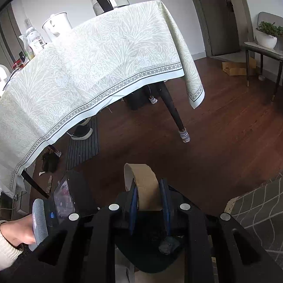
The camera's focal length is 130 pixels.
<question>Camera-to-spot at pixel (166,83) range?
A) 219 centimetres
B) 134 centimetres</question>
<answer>B) 134 centimetres</answer>
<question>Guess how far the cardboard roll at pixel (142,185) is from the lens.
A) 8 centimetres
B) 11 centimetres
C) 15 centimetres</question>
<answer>B) 11 centimetres</answer>
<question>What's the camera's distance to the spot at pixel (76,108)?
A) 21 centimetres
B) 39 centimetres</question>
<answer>B) 39 centimetres</answer>
